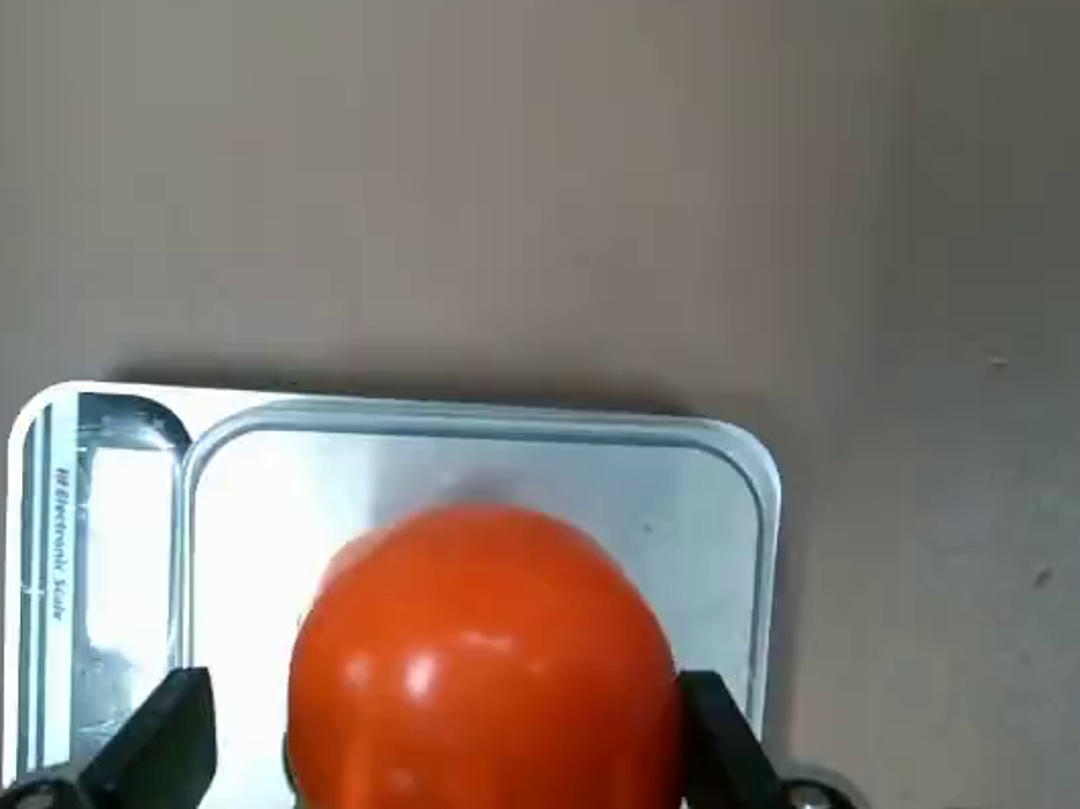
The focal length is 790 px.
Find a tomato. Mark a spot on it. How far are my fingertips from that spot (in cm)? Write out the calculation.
Where the fingertips would meet: pixel (451, 677), depth ≈ 15.6 cm
Tomato: pixel (483, 704), depth ≈ 11.7 cm
Forward = object depth − fingertip depth = 11.7 − 15.6 = -3.9 cm
Right of the fingertips ≈ 0.7 cm
Down from the fingertips ≈ -1.0 cm
Total distance = √(forward² + right² + down²) = √((-3.9)² + 0.7² + (-1.0)²) = 4.1 cm
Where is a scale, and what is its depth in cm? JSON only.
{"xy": [257, 541], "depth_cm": 19.5}
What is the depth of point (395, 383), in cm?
22.3
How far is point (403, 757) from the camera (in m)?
0.117
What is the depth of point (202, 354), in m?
0.223
